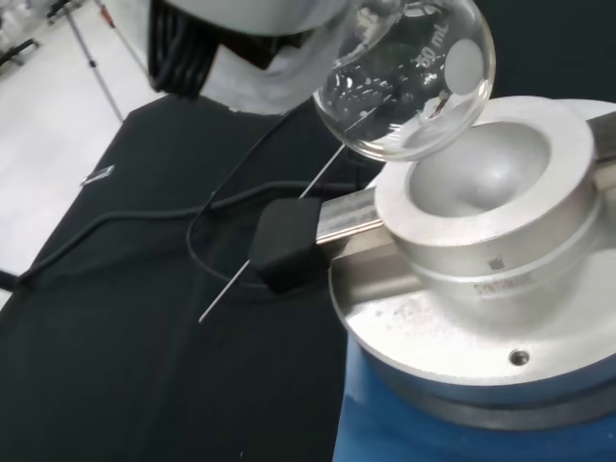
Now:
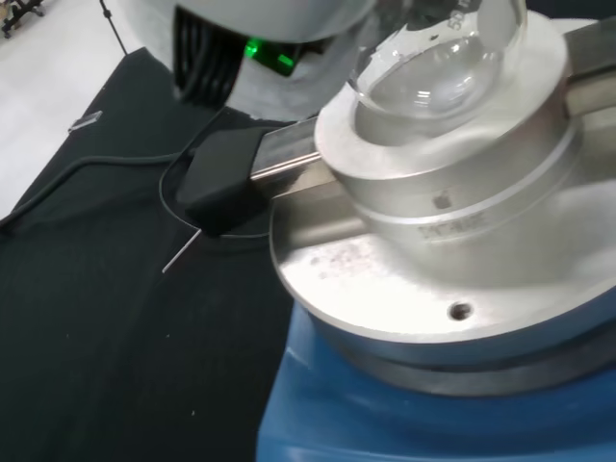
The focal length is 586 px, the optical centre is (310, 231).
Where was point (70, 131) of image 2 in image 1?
[83, 185]
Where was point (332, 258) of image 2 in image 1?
[394, 311]
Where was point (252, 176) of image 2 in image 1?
[318, 241]
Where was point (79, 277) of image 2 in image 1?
[110, 328]
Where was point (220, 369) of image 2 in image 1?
[264, 413]
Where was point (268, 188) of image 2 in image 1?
[330, 250]
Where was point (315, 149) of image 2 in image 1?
[376, 218]
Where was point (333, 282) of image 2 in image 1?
[398, 333]
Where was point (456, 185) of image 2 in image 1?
[509, 250]
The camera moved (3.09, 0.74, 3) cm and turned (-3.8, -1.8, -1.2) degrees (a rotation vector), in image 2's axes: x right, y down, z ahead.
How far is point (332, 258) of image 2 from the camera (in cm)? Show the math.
Match in image 1: (394, 311)
Lens distortion: small
Corrected for the turn = (394, 311) rotated by (3.8, 1.8, 1.2) degrees = (411, 274)
Disparity in x = 411 - 332 = 79 px
Pixels from centre = 411 - 310 = 101 px
Depth = (focal length * move right - pixels from centre * move ahead) / disparity = (586 * 3.09 - 101 * 3) / 79 = (1810.74 - 303) / 79 = 1507.74 / 79 = 19.1 cm
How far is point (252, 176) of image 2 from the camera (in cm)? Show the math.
Match in image 1: (318, 241)
Lens distortion: small
Corrected for the turn = (318, 241) rotated by (3.8, 1.8, 1.2) degrees = (337, 202)
Disparity in x = 337 - 252 = 85 px
Pixels from centre = 337 - 310 = 27 px
Depth = (focal length * move right - pixels from centre * move ahead) / disparity = (586 * 3.09 - 27 * 3) / 85 = (1810.74 - 81) / 85 = 1729.74 / 85 = 20.3 cm
